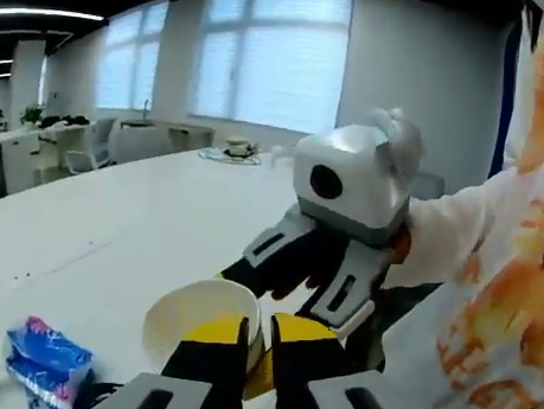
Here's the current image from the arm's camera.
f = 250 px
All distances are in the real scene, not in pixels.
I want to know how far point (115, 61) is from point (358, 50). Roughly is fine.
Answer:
365cm.
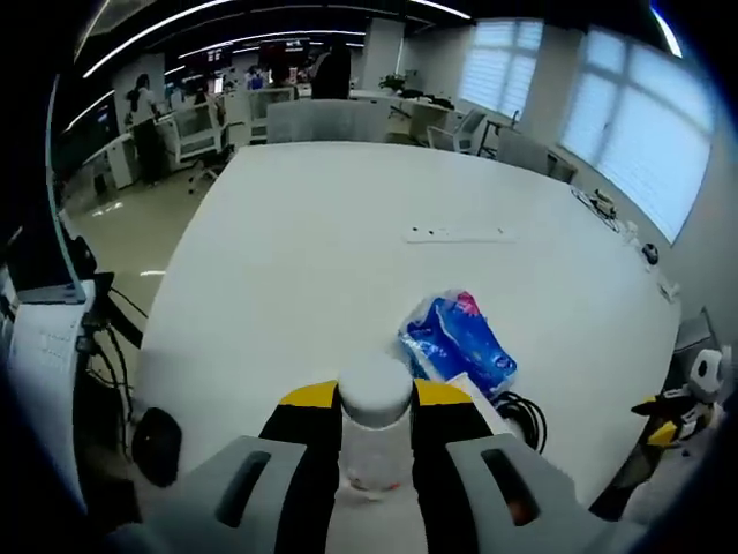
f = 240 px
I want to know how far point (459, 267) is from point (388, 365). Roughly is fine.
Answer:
35cm.
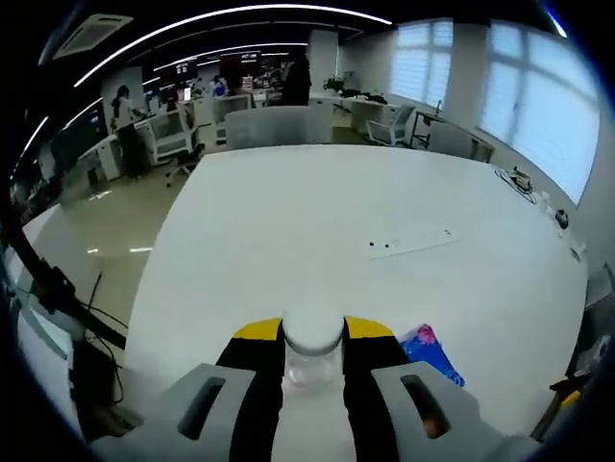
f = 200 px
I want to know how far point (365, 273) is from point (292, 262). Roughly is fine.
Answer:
13cm.
